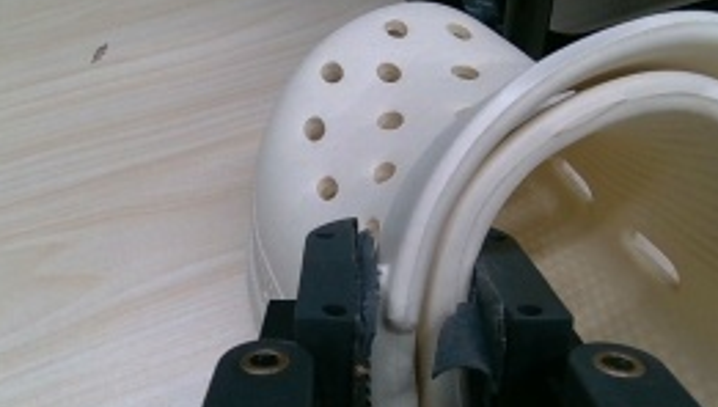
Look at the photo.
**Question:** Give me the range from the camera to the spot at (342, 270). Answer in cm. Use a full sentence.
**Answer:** From the viewpoint of this photo, the spot at (342, 270) is 8.9 cm away.

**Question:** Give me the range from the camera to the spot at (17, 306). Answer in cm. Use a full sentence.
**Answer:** From the viewpoint of this photo, the spot at (17, 306) is 20.8 cm away.

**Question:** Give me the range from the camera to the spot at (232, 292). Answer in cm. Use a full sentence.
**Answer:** From the viewpoint of this photo, the spot at (232, 292) is 20.4 cm away.

